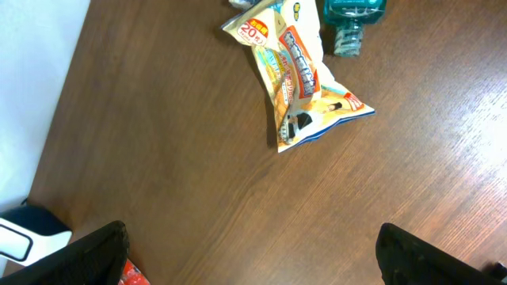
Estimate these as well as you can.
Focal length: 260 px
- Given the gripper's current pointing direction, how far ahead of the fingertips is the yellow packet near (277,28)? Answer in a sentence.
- Counting only the direction the gripper points, the yellow packet near (277,28) is ahead of the jaw tips by 26.1 cm.
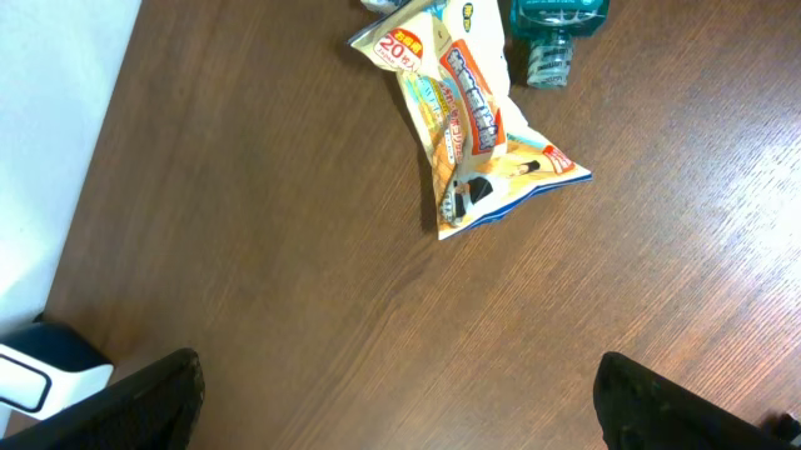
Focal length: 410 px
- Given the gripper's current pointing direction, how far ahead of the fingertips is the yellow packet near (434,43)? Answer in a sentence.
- Counting only the direction the gripper points, the yellow packet near (434,43) is ahead of the jaw tips by 26.3 cm.
